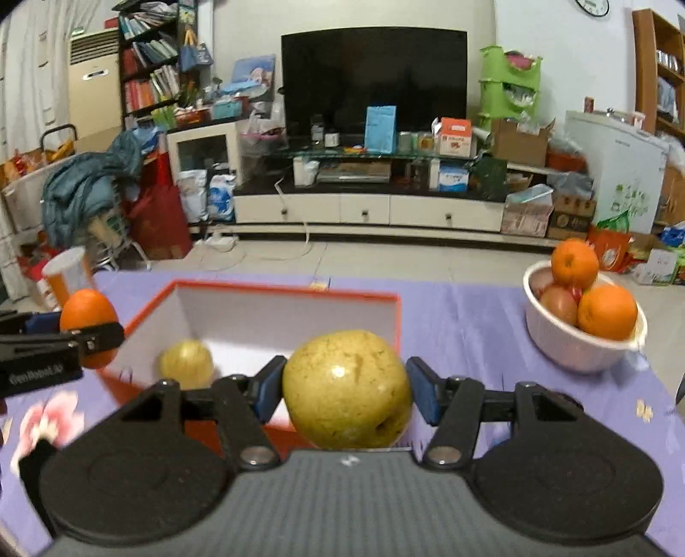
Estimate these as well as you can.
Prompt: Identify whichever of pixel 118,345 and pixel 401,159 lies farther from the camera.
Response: Pixel 401,159

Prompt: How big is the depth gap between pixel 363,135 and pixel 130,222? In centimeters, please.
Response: 31 cm

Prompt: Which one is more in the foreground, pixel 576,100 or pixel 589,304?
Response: Pixel 589,304

